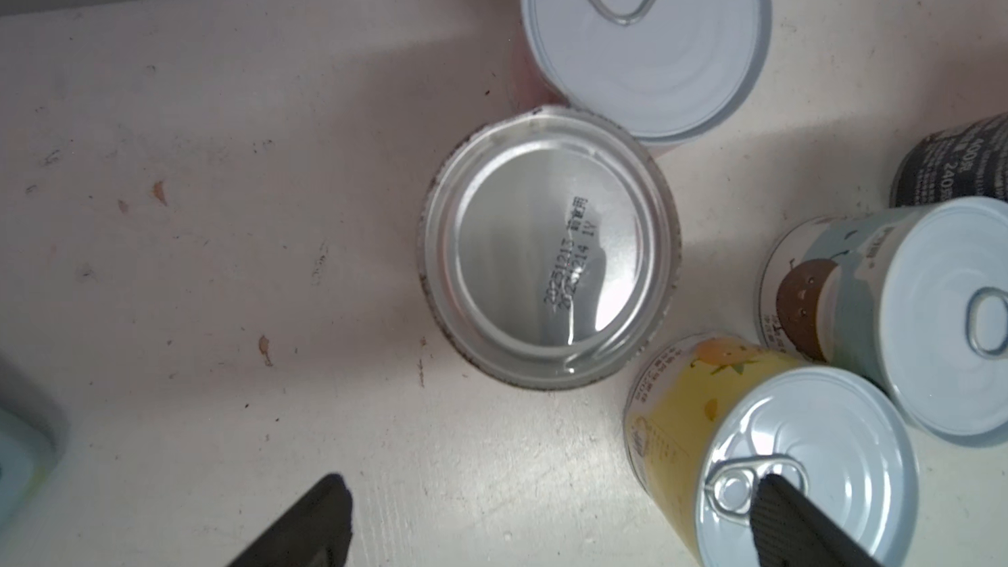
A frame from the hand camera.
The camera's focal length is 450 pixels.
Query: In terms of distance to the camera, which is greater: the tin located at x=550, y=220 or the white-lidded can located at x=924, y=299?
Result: white-lidded can
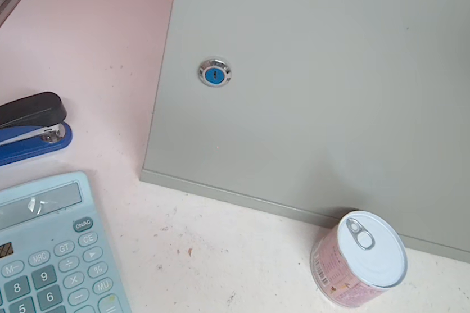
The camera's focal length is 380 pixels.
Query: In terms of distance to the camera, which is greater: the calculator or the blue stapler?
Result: blue stapler
